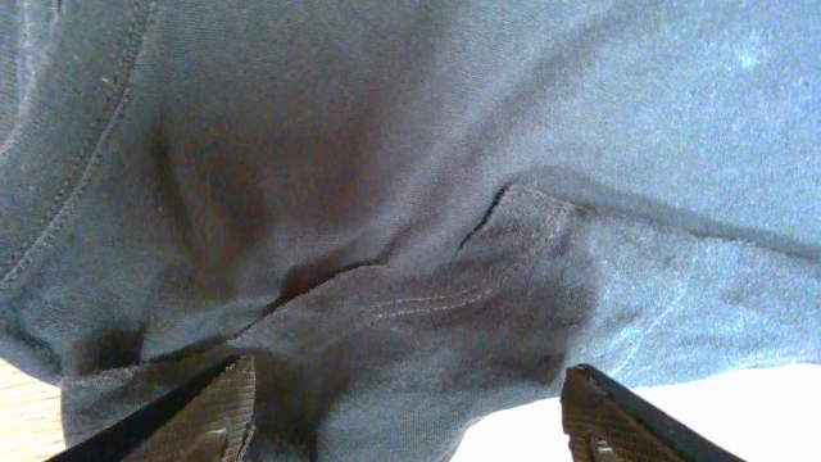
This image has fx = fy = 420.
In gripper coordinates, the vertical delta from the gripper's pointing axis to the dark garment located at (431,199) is 0.03 m up.
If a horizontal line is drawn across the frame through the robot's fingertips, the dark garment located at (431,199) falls above it.
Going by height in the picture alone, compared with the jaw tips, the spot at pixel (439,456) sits lower.
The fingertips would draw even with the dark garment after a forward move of 0.04 m.
